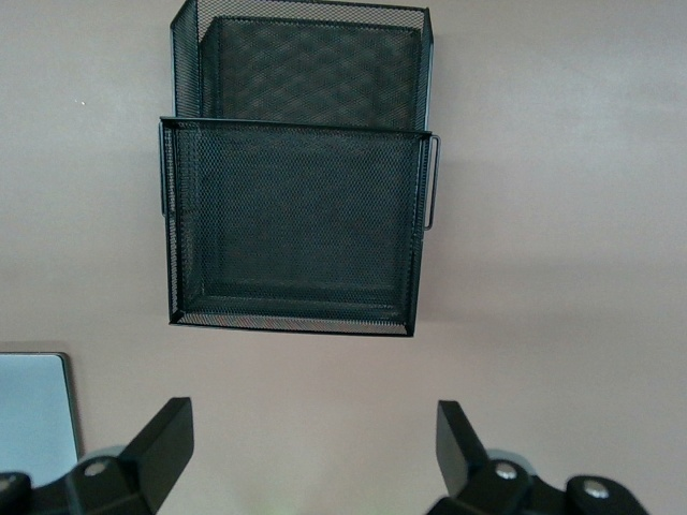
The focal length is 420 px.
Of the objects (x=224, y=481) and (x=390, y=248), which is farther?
(x=224, y=481)

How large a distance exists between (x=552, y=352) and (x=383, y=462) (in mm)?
293

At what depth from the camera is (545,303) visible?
0.565 metres

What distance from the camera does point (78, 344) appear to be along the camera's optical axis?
57.9 cm

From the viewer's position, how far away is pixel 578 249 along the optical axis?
549mm

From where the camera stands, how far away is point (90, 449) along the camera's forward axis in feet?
2.018

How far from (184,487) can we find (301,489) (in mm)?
179

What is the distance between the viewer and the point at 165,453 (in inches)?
5.00

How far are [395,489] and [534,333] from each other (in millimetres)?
315

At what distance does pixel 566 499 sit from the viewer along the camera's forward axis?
9.9 centimetres

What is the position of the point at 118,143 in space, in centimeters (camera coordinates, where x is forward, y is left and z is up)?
(52.2, 28.8, 14.7)

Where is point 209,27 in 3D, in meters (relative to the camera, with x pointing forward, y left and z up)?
(0.483, 0.160, 0.272)

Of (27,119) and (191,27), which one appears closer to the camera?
(191,27)

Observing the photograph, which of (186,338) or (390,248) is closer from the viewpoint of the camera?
(390,248)

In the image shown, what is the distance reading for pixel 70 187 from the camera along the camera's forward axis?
0.533 meters

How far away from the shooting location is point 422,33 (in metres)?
0.479

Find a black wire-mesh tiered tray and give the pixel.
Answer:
(295,215)

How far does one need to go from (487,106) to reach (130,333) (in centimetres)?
56.3
